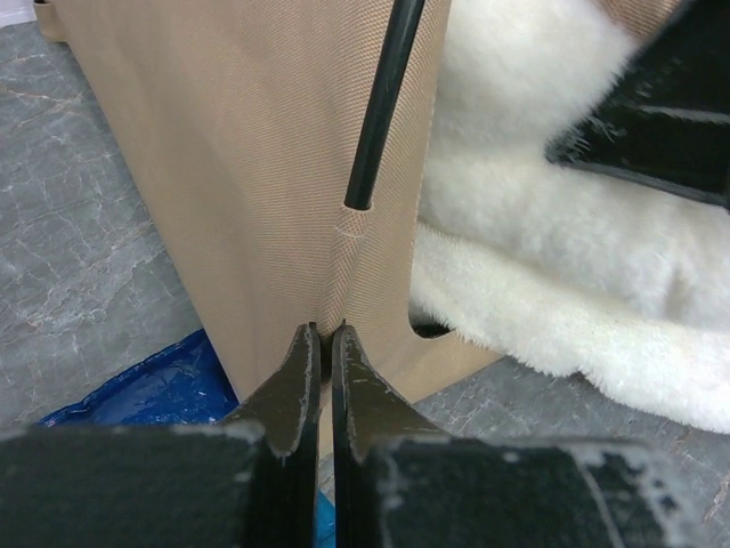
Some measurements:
Need to know the nearer one: the surface at (26, 227) or the surface at (323, 365).

surface at (323, 365)

How far from the camera would you say the surface at (310, 58) is (cm)? Number only.

12.7

Distance from camera: which is greater, the surface at (355, 97) or the surface at (404, 251)?

surface at (404, 251)

Give the depth of the surface at (592, 127) relative to the camera. [cm] Number only.

18.2

